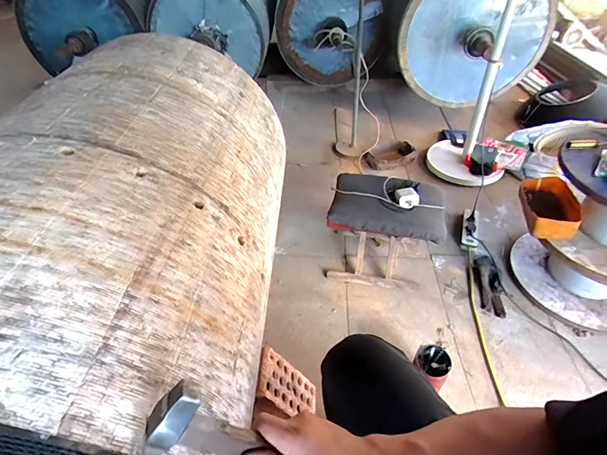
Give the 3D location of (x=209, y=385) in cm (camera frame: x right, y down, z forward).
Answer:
(-10.9, 18.4, 42.6)

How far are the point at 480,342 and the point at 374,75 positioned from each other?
4.866 feet

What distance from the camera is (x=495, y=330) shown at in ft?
3.451

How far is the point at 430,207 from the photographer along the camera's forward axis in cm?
104.1

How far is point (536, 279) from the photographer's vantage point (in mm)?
1139

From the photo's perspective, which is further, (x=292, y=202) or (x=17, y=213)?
(x=292, y=202)

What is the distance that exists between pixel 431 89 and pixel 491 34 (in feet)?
1.125

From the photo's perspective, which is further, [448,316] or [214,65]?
[448,316]

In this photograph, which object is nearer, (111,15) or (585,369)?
(585,369)

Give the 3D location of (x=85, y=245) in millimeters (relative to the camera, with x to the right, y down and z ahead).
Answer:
(-239, 20, 400)

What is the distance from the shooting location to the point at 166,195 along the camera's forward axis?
1.671 feet

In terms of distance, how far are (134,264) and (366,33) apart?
1873 mm

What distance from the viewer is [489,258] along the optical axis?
1170 millimetres

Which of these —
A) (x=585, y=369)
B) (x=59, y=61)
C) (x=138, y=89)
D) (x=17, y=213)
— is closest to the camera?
(x=17, y=213)

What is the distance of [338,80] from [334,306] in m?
1.335

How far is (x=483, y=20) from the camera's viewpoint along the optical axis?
143.1cm

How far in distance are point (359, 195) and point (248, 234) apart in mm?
534

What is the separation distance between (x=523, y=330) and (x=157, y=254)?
103.4 cm

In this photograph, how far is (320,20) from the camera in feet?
5.991

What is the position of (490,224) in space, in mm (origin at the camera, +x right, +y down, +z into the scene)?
(691, -12, 1352)

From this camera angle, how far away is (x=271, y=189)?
0.796 meters

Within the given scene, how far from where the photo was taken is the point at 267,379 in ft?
2.442

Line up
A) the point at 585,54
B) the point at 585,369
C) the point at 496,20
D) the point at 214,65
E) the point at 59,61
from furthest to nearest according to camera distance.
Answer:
1. the point at 585,54
2. the point at 59,61
3. the point at 496,20
4. the point at 585,369
5. the point at 214,65
